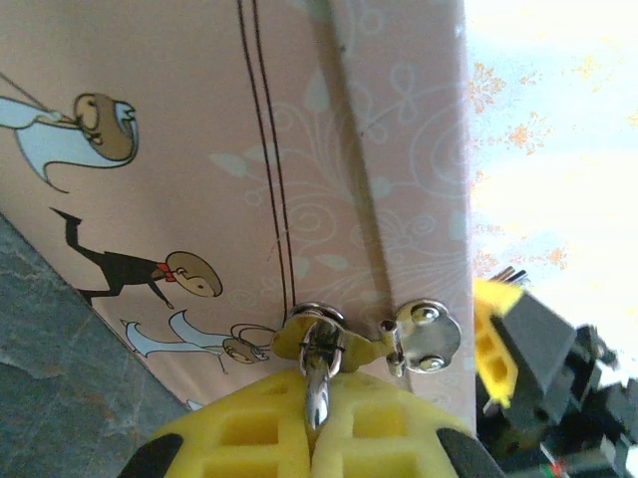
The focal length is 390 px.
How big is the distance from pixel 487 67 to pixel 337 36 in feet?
1.53

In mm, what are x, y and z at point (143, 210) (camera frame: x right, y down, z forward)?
(-31, -5, 71)

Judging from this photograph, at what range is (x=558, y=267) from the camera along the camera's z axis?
0.61 meters

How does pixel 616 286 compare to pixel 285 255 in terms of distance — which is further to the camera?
pixel 616 286

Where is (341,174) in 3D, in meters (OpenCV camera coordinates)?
(0.004, -0.010, 0.062)

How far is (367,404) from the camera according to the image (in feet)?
0.23

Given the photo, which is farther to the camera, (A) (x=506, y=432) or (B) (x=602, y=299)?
(B) (x=602, y=299)

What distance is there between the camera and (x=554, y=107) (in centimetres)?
45.6

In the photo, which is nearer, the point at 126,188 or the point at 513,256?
the point at 126,188

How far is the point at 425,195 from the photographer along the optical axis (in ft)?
0.20

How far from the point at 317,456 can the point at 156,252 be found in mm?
48

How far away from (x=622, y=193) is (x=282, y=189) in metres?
0.61

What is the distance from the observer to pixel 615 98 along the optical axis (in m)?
0.44

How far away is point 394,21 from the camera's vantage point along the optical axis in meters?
0.05

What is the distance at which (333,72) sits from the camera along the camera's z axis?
52mm

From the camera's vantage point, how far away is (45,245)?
0.08m

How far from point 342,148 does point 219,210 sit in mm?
25

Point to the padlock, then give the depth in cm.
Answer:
(317, 373), 7.4 cm
